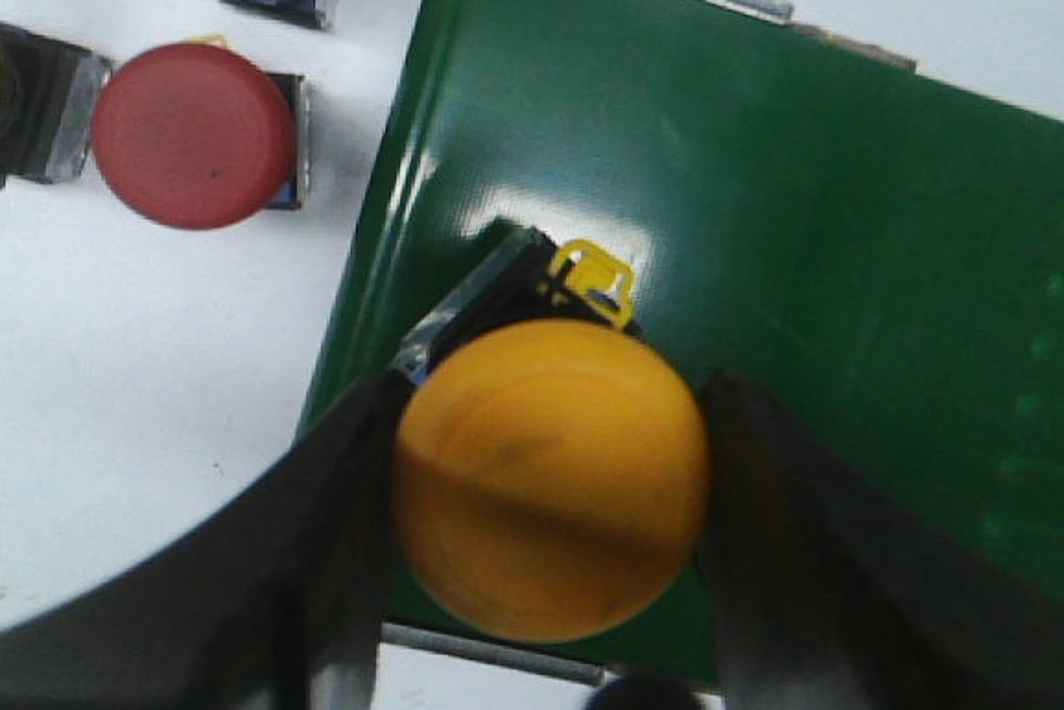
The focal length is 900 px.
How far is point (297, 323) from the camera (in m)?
0.26
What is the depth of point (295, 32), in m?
0.26
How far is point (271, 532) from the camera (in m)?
0.08
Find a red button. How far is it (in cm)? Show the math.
Position in the image: (192, 126)
Endpoints: (193, 43), (193, 227)
Apparent size = 227 - 43 = 184 px
True size ≈ 3.7 cm
Distance from the camera = focal length · true size / apparent size = 900 · 3.7 / 184 = 18.1 cm
